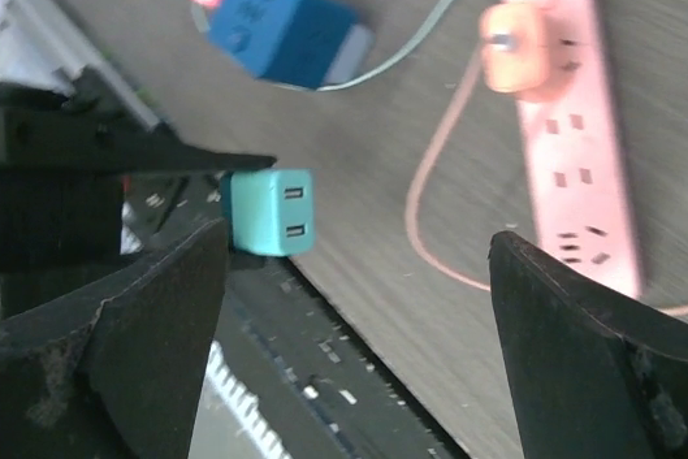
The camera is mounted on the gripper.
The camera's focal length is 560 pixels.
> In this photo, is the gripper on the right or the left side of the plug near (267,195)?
Right.
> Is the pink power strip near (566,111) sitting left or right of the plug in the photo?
Right.
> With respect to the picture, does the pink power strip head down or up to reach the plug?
Down.
